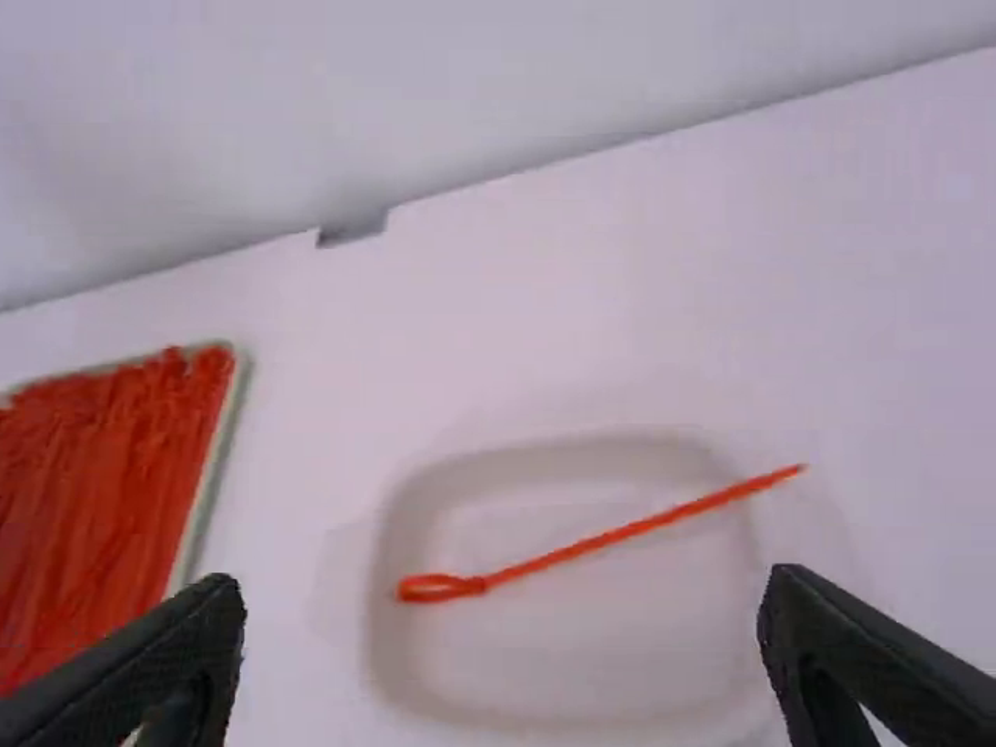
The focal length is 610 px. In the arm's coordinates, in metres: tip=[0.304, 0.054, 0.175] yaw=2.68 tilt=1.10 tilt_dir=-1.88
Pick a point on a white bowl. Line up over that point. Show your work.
White bowl: at (406, 662)
Going straight down, the gripper lands at: (650, 735)
Offset right in the picture: about -0.111 m
Offset up in the picture: about 0.035 m
Picture right, in the arm's axes = (cos(yaw), sin(yaw)) = (cos(2.68), sin(2.68)) = (-0.895, 0.445)
Picture up, in the arm's axes = (-sin(yaw), cos(yaw)) = (-0.445, -0.895)
Move = offset right * picture right + offset up * picture up = -0.111 * (-0.895, 0.445) + 0.035 * (-0.445, -0.895) = (0.084, -0.081) m
Goal = tip + move = (0.304, 0.054) + (0.084, -0.081) = (0.388, -0.027) m
Distance to move = sqrt(0.084^2 + (-0.081)^2) = 0.117 m
Lined up before the move (within 0.02 m)? 0.117 >= 0.02, so no
